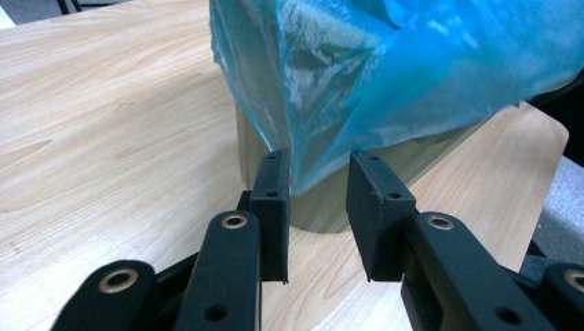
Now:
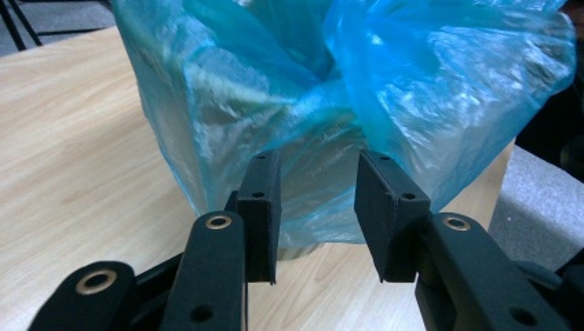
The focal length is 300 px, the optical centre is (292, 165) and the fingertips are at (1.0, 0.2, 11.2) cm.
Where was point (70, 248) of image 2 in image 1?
[122, 201]
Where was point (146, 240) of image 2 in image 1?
[193, 201]
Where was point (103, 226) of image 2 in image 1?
[153, 184]
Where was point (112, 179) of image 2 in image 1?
[161, 140]
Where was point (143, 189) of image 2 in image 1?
[192, 151]
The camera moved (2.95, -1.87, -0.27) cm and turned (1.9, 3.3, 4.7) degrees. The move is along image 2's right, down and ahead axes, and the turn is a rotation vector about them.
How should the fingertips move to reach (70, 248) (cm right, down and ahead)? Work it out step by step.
Same point in image 1: (122, 201)
Lens distortion: small
Without the rotation = (122, 201) rotated by (-1.9, -3.3, -4.7) degrees = (102, 228)
Parallax in x = 102 − 70 = 32 px
Pixels from centre = 102 − 292 = -190 px
Depth = (focal length × move right − pixels from centre × move ahead) / parallax = (300 × 2.95 − (-190) × (-0.27)) / 32 = (885 − 51.3) / 32 = 833.7 / 32 = 26.1 cm
Right of the camera ≈ -19.5 cm
Down from the camera ≈ 7.3 cm
From the fingertips = (right, down, depth) − fingertips = (-19.5, 7.3, 26.1) − (1.0, 0.2, 11.2) = (-20.5, 7.1, 14.9) cm
Between the fingers? no
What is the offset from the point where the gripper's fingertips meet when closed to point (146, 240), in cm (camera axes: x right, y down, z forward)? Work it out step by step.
Same point in image 1: (193, 201)
Lens distortion: small
Without the rotation = (193, 201) rotated by (-1.9, -3.3, -4.7) degrees = (177, 221)
Parallax in x = 177 − 146 = 31 px
Pixels from centre = 177 − 292 = -115 px
Depth = (focal length × move right − pixels from centre × move ahead) / parallax = (300 × 2.95 − (-115) × (-0.27)) / 31 = (885 − 31.05) / 31 = 853.95 / 31 = 27.5 cm
Right of the camera = (x − centre x) × depth / focal length = (146 − 292) × 27.5 / 300 = -13.4 cm
Down from the camera = (y − centre y) × depth / focal length = (240 − 165) × 27.5 / 300 = 6.9 cm
From the fingertips = (right, down, depth) − fingertips = (-13.4, 6.9, 27.5) − (1.0, 0.2, 11.2) = (-14.4, 6.7, 16.3) cm
Between the fingers? no
